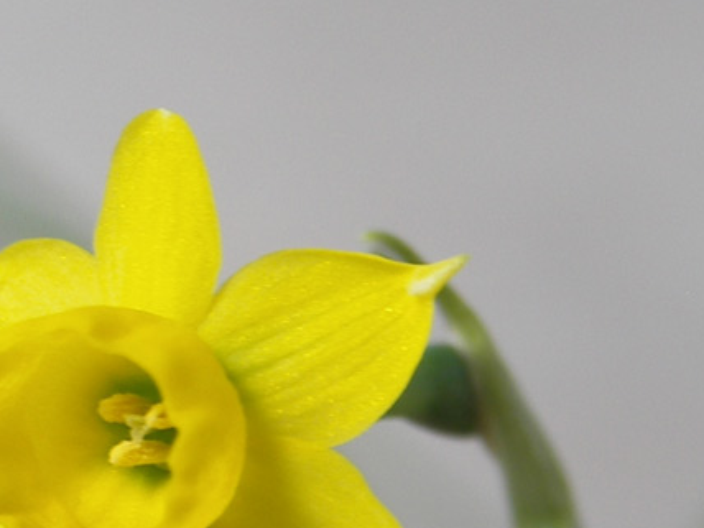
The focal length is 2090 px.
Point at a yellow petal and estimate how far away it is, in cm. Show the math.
Position in the image: (323, 336)
Edge pixels: (224, 365), (461, 264)
Size in pixels = sqrt((461 - 224)**2 + (365 - 264)**2) = 258 px
Real size ~ 1.3 cm
Depth = focal length * real size / size in pixels = 2090 * 1.3 / 258 = 10.5 cm
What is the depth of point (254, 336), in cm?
10.7
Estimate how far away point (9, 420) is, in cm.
10.8
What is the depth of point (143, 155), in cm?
10.5
